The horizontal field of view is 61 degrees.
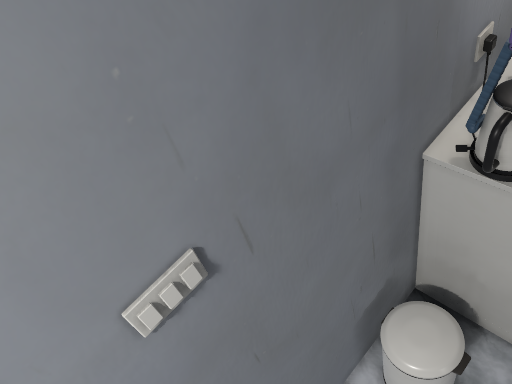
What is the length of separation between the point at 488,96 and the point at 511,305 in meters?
0.808

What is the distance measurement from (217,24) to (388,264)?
44.93 inches

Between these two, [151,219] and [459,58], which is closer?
[151,219]

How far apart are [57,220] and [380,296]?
129.8 cm

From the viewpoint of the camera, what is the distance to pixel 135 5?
47.4 centimetres

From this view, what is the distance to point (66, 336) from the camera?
1.959 feet

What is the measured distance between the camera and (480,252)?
1409 millimetres

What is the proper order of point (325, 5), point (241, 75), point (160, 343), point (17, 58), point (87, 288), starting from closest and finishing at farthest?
point (17, 58) → point (87, 288) → point (241, 75) → point (325, 5) → point (160, 343)

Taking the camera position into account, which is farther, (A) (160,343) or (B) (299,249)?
(B) (299,249)

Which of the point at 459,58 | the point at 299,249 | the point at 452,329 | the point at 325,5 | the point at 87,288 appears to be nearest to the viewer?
the point at 87,288

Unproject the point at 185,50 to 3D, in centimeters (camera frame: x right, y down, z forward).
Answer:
(-8.7, -17.6, 54.4)

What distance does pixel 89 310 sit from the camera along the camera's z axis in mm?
607

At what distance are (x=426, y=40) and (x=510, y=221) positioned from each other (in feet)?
1.908

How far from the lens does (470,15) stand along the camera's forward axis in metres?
1.119

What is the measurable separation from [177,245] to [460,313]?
148.1 centimetres

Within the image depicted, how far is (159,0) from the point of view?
0.492 m

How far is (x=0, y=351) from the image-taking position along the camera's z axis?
0.532 meters

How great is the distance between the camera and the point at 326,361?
143.5cm

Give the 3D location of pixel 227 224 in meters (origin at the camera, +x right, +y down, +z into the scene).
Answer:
(-0.049, 0.056, 0.751)

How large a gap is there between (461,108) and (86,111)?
121.5 centimetres

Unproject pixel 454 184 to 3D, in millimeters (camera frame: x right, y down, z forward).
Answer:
(580, -22, 1283)

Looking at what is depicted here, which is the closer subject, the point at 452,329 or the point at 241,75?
the point at 241,75

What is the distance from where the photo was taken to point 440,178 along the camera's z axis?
1307 mm
